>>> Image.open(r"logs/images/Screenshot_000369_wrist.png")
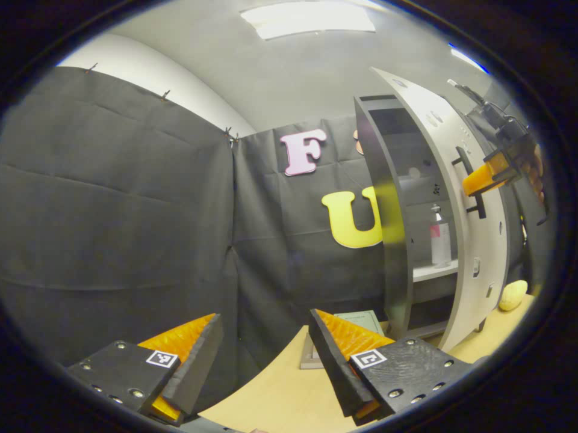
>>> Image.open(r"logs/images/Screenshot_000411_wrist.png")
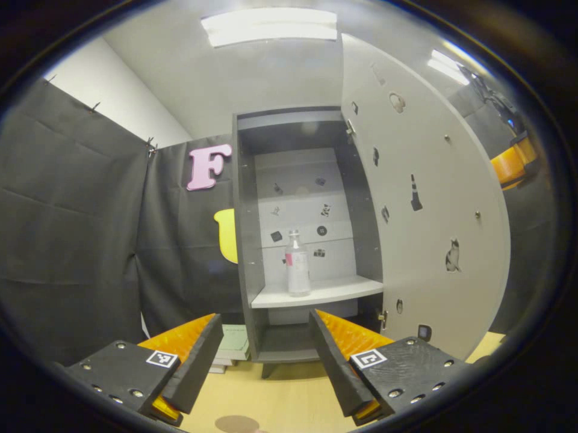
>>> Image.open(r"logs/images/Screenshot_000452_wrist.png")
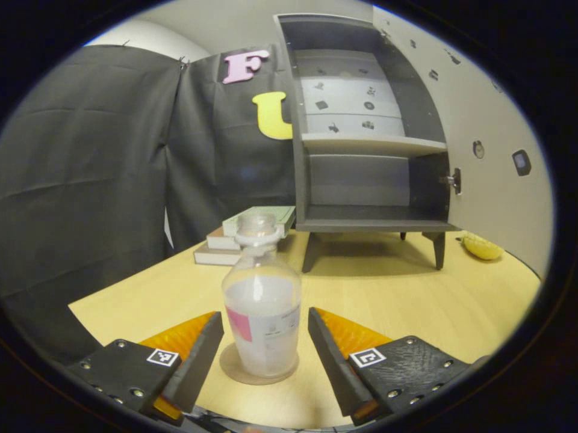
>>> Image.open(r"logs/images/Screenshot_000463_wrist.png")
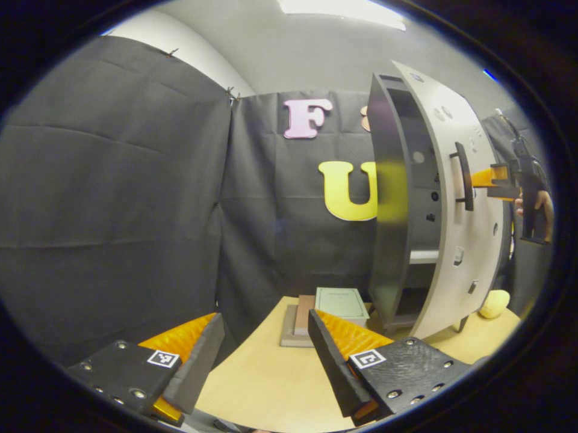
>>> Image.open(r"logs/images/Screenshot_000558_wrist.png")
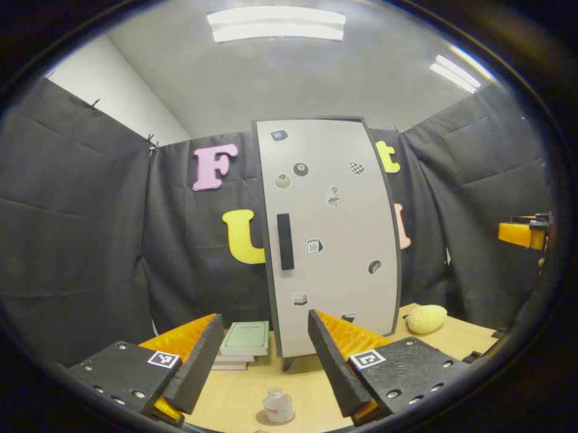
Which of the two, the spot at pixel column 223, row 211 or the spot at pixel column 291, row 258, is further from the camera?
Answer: the spot at pixel column 223, row 211
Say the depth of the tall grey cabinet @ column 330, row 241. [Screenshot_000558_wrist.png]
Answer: 509 mm
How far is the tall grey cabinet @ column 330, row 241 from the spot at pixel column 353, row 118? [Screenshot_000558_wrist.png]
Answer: 507 mm
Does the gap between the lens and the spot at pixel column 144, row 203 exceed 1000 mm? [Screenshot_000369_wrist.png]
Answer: no
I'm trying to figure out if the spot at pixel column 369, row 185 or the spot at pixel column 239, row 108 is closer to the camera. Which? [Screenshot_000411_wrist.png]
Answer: the spot at pixel column 369, row 185
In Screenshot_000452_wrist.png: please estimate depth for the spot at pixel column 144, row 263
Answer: 751 mm
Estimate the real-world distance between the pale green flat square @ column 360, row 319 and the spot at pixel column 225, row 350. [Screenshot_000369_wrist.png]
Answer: 703 mm
